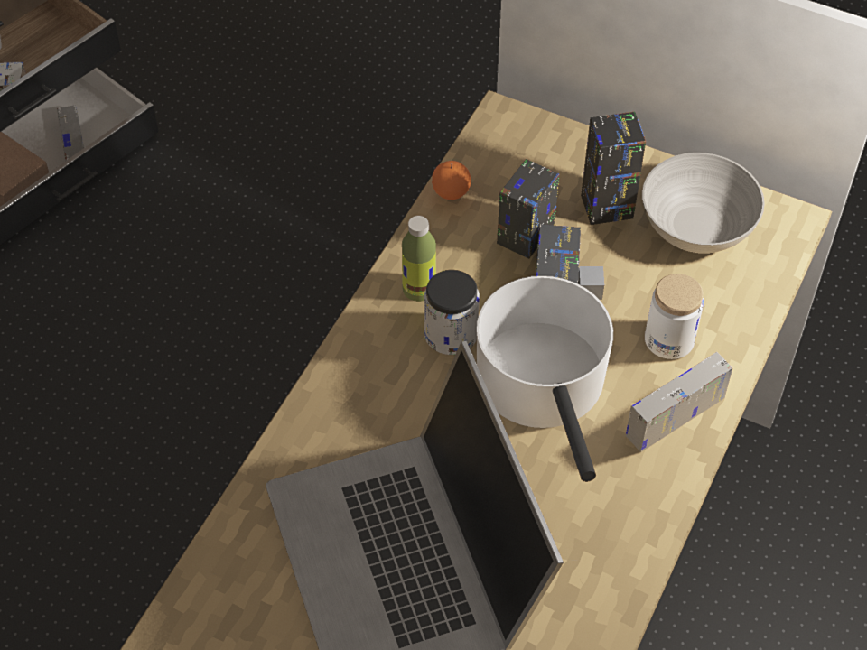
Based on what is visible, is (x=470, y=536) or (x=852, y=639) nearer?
(x=470, y=536)

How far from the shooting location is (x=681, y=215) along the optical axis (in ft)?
8.445

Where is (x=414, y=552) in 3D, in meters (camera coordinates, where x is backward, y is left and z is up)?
(-2.198, 0.027, -0.319)

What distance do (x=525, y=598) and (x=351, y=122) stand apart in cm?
190.9

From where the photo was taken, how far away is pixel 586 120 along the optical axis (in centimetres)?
278.7

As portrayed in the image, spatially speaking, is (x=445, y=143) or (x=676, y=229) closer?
(x=676, y=229)

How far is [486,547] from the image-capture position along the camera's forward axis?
2.138 m

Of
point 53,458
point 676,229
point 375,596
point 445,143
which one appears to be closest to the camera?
point 375,596

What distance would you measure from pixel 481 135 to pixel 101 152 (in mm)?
1232

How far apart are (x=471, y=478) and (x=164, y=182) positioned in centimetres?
169.2

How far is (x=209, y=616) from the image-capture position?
7.063 ft

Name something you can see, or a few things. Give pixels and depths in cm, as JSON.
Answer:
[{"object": "box", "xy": [526, 207], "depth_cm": 242.9}, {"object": "bowl", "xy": [703, 201], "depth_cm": 258.8}]

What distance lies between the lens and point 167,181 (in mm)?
3617

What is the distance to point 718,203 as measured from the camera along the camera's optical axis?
2.582m

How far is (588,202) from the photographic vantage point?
2556 millimetres

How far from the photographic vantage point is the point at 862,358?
3.329 metres

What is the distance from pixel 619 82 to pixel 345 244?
3.298ft

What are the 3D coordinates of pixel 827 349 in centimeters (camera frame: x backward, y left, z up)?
(-334.2, -84.1, -5.3)
